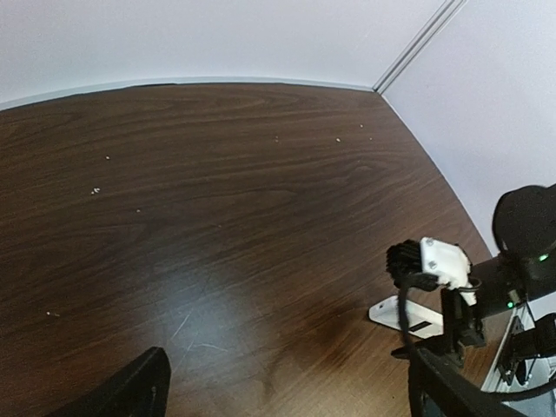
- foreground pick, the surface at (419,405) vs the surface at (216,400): The surface at (419,405).
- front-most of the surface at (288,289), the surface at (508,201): The surface at (508,201).
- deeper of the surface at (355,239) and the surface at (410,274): The surface at (355,239).
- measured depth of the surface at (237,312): 11 inches.
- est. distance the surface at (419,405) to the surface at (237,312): 9 inches.
